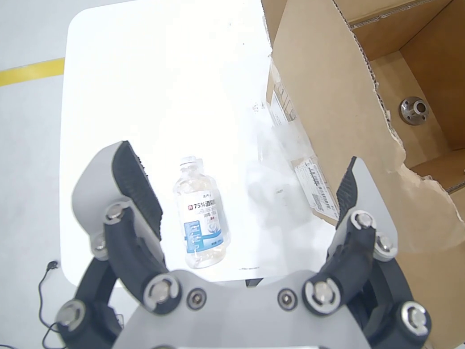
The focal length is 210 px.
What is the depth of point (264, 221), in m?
0.394
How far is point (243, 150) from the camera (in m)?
0.414
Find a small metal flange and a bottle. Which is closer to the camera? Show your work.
Small metal flange: pixel (413, 112), depth ≈ 39.9 cm
Bottle: pixel (201, 218), depth ≈ 33.5 cm
Compare the depths: 33.5 < 39.9
Answer: bottle
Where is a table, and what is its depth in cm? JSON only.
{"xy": [144, 67], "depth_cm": 44.6}
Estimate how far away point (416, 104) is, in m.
0.397
